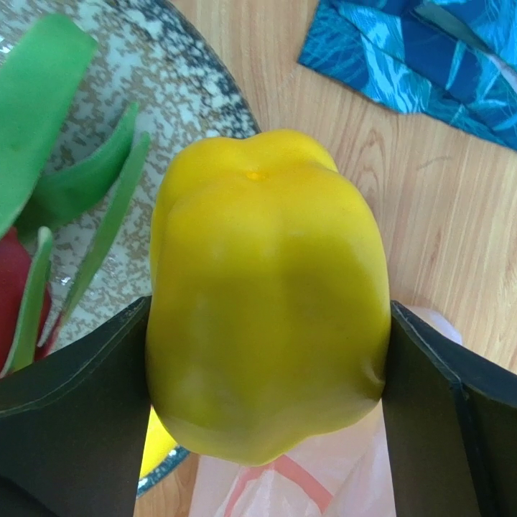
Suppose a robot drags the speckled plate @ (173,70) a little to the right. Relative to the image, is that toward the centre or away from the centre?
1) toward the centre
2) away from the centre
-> 1)
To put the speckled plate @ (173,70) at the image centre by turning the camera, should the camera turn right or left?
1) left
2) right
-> 1)
